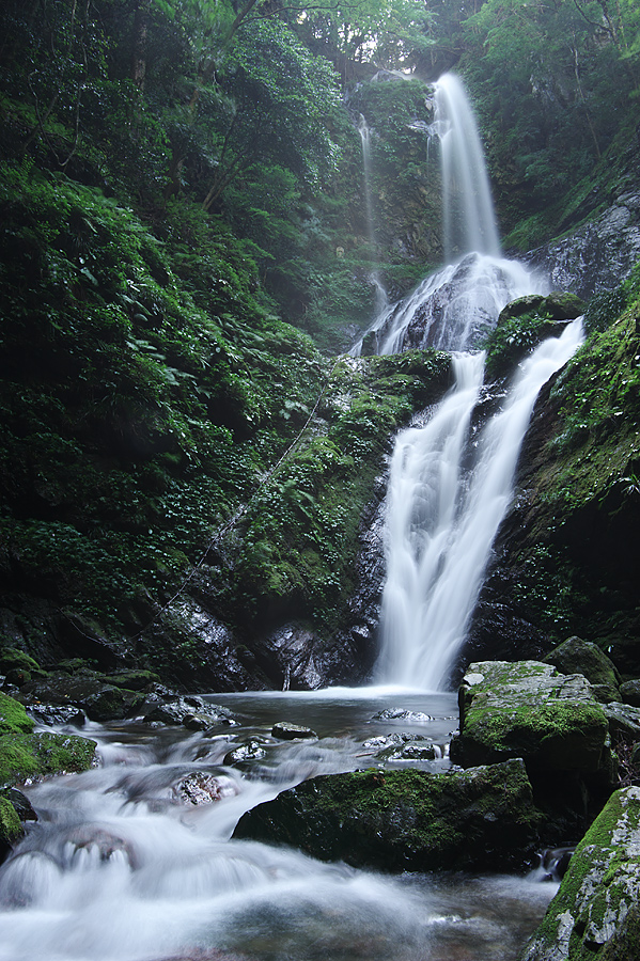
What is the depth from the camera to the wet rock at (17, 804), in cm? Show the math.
Opposite edges: (7, 787), (35, 821)
Actual size across the view ≈ 28.2 cm
Apparent size = √((35 - 7)² + (821 - 787)²) = 44 px
Focal length ≈ 550 px
Distance from the camera = focal length · actual size / apparent size = 550 · 28.2 / 44 = 352.5 cm
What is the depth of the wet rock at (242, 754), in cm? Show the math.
Opposite edges: (223, 759), (265, 750)
Actual size across the view ≈ 36.9 cm
Apparent size = √((265 - 223)² + (759 - 750)²) = 43 px
Distance from the camera = focal length · actual size / apparent size = 550 · 36.9 / 43 = 472.0 cm
